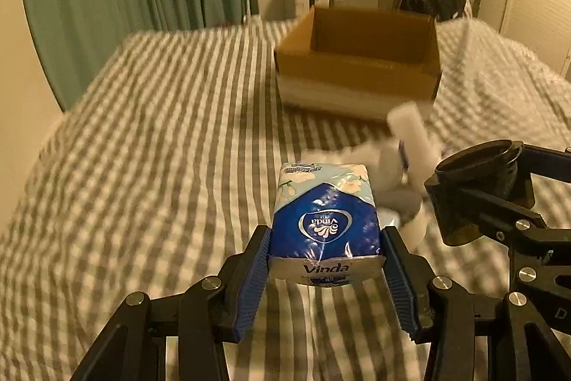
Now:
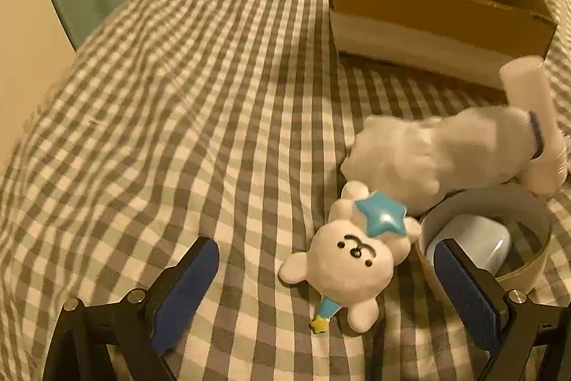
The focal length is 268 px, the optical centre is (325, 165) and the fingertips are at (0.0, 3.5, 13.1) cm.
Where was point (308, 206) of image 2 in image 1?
[267, 212]
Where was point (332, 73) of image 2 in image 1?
[279, 120]
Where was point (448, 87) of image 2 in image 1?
[365, 126]
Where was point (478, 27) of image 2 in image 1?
[381, 83]
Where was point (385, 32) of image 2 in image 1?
[317, 89]
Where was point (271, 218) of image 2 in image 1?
[244, 220]
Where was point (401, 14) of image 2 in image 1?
[328, 77]
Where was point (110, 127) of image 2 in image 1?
[126, 164]
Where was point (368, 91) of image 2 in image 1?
[305, 134]
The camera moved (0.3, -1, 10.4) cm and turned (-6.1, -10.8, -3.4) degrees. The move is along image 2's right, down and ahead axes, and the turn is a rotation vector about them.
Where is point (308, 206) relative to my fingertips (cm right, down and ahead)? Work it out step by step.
Same point in image 1: (267, 212)
Lens distortion: too large to triangulate
Depth ~ 17.9 cm
Right of the camera = (x - centre x) * depth / focal length = (308 - 325) * 17.9 / 268 = -1.1 cm
Down from the camera = (y - centre y) * depth / focal length = (206 - 165) * 17.9 / 268 = 2.7 cm
From the fingertips = (right, down, depth) - fingertips = (-1.1, 2.7, 17.9) - (0.0, 3.5, 13.1) = (-1.1, -0.8, 4.8) cm
Between the fingers? no
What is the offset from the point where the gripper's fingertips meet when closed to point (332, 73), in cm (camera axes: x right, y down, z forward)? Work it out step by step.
Same point in image 1: (279, 120)
Lens distortion: too large to triangulate
Depth ~ 27.2 cm
Right of the camera ~ 0.7 cm
Down from the camera ~ -9.7 cm
From the fingertips = (right, down, depth) - fingertips = (0.7, -9.7, 27.2) - (0.0, 3.5, 13.1) = (0.7, -13.2, 14.1) cm
Between the fingers? no
